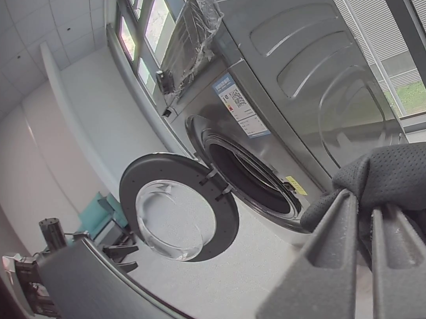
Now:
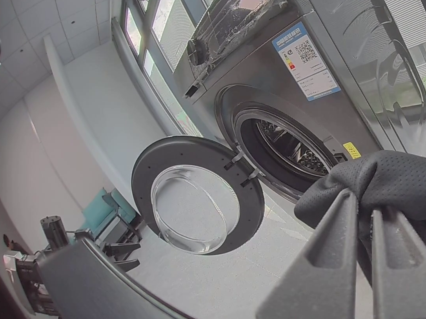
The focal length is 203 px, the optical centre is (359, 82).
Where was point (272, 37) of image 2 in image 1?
[211, 82]
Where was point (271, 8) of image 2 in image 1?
[203, 60]
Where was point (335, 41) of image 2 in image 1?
[266, 85]
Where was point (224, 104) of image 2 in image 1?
[195, 128]
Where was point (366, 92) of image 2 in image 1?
[302, 131]
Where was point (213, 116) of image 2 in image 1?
[187, 137]
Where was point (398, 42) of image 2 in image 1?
[356, 67]
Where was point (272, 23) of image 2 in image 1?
[210, 70]
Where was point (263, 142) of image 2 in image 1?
[235, 160]
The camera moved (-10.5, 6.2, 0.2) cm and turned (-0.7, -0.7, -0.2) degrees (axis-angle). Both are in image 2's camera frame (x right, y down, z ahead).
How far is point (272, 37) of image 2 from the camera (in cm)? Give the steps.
Match in image 1: (211, 82)
Lens distortion: too large to triangulate
Depth ~ 28.5 cm
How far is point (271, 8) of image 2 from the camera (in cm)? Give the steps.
Match in image 1: (203, 60)
Lens distortion: too large to triangulate
Depth ~ 25.4 cm
